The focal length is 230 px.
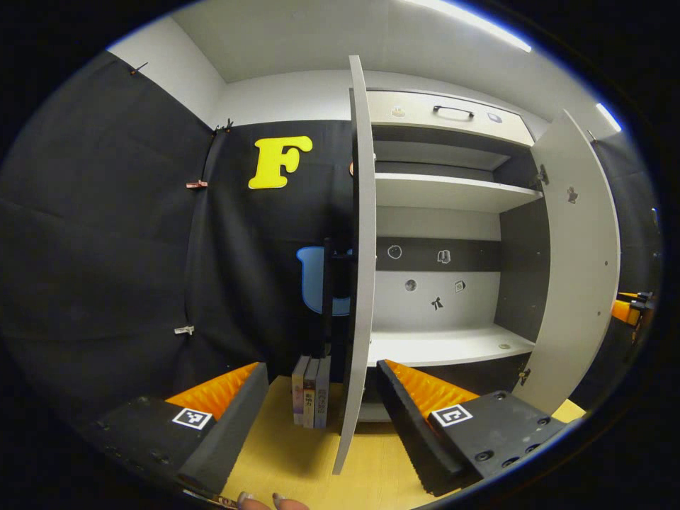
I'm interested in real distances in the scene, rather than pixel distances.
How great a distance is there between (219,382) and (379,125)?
613mm

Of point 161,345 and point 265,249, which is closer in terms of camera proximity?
point 161,345

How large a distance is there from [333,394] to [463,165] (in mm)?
1102

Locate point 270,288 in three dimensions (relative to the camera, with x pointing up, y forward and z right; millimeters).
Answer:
(-162, 916, -290)

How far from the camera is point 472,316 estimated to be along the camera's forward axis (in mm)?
683

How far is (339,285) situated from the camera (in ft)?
3.160

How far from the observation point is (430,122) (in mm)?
448

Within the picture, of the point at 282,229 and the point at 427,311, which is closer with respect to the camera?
the point at 427,311

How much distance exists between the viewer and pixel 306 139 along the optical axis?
0.983m

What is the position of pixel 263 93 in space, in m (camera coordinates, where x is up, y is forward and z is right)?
(1.253, 1.105, -0.481)

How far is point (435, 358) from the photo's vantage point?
0.452 metres

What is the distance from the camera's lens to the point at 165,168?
1.955ft

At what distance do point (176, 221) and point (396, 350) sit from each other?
897mm

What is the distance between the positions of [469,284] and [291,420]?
0.825 meters

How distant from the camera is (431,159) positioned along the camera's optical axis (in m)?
0.662

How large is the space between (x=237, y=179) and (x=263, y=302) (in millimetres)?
642

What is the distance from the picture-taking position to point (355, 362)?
0.627 ft

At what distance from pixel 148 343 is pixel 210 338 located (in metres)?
0.324

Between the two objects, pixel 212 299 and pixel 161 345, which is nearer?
pixel 161 345

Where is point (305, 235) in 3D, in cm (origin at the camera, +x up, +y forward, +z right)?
(9.5, 95.9, -14.6)

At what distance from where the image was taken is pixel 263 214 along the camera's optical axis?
0.932 meters
